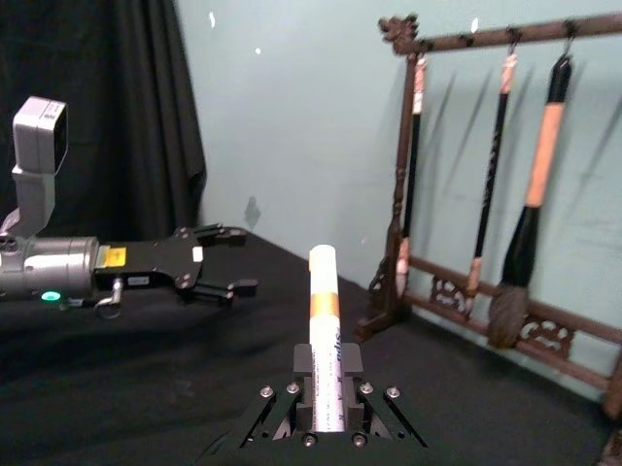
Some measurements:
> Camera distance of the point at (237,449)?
11.4 centimeters.
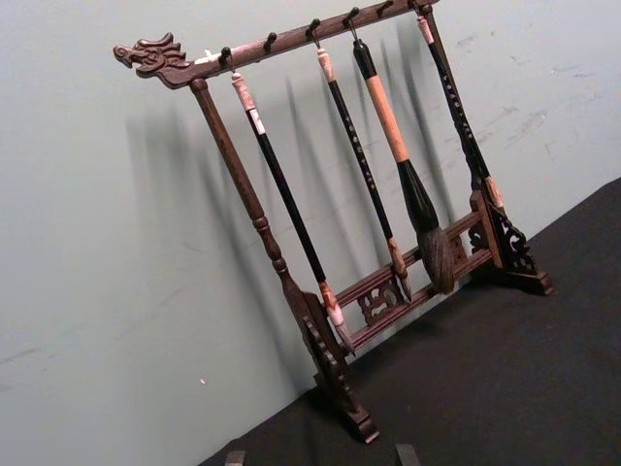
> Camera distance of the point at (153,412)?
39.1 centimeters.
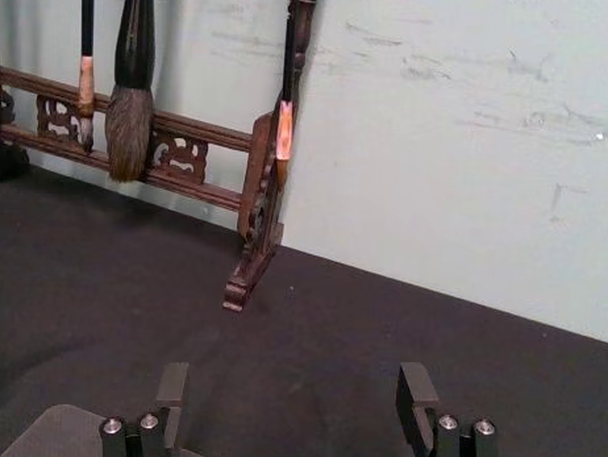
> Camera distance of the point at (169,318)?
33.0 centimeters.
